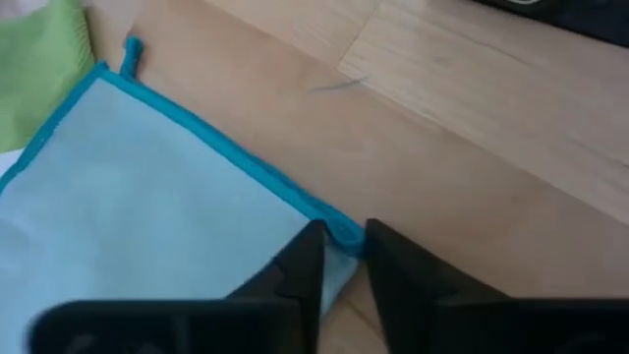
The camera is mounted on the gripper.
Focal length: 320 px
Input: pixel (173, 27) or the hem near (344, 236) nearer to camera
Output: The hem near (344, 236)
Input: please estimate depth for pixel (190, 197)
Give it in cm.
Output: About 12.9 centimetres
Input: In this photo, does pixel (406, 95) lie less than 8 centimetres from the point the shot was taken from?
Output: No
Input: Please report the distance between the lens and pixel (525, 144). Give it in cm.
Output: About 9.0 centimetres
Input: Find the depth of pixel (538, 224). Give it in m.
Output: About 0.085 metres
